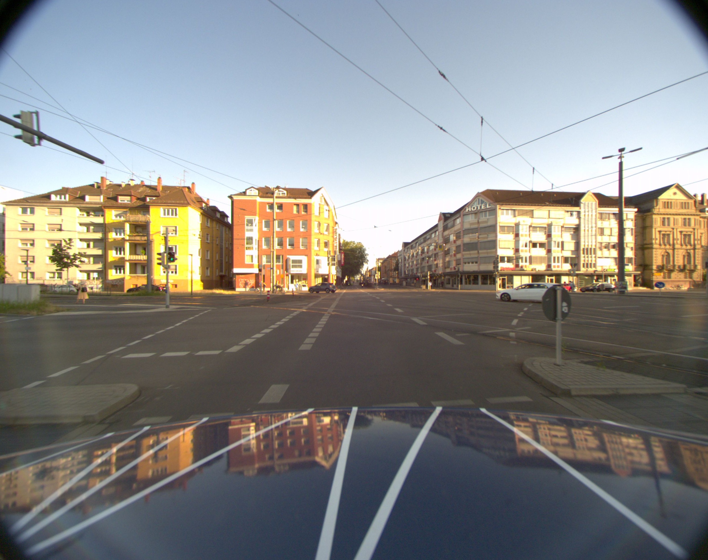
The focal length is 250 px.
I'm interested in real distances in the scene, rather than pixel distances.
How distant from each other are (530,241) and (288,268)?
47166 mm

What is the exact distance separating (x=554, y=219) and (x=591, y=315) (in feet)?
159

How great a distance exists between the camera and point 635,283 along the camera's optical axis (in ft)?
174

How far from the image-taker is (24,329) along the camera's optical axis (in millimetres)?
8855

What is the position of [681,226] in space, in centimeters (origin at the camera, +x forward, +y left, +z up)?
(5188, -6804, 1175)

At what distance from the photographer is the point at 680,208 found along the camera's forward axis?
51899mm

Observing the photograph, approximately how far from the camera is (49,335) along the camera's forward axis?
311 inches

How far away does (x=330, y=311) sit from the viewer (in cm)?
1367

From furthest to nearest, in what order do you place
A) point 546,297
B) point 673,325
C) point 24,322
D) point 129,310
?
point 546,297 → point 129,310 → point 24,322 → point 673,325

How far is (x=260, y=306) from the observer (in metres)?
15.3

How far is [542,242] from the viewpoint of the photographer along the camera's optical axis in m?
50.4

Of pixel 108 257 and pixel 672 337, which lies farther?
pixel 108 257

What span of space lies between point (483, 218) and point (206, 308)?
166 ft

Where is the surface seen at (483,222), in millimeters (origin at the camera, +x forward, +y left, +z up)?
(49489, -25553, 12061)

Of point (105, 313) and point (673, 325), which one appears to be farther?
point (105, 313)

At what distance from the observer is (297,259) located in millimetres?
45312

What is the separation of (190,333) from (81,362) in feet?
9.68

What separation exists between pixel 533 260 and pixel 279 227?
166ft

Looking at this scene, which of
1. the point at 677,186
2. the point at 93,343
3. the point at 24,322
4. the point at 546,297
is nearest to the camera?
the point at 93,343

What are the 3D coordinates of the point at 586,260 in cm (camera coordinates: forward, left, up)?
(4917, -4568, 429)

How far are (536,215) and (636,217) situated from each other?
81.0 feet

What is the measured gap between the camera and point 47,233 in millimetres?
42840

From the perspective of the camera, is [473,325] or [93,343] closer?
[93,343]
